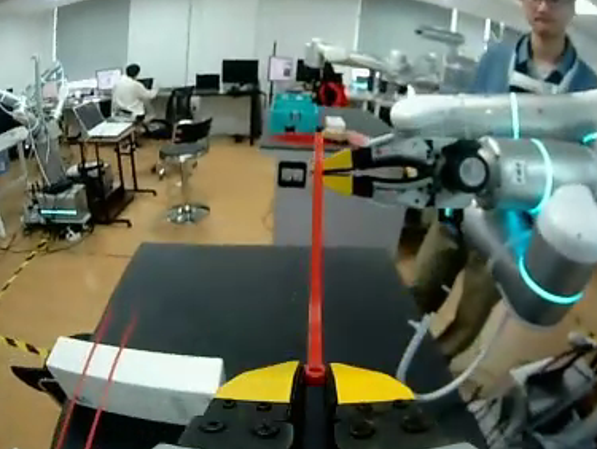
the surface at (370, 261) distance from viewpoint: 86.7 centimetres
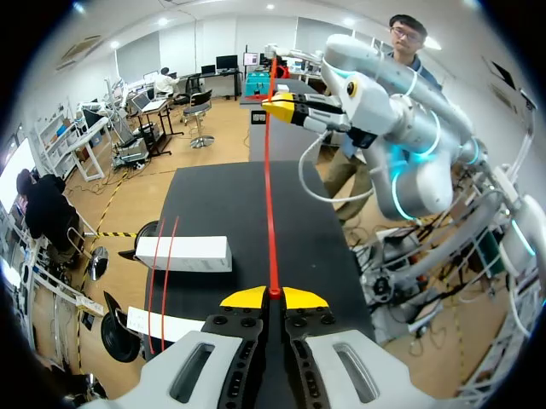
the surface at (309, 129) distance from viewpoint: 24.2 centimetres
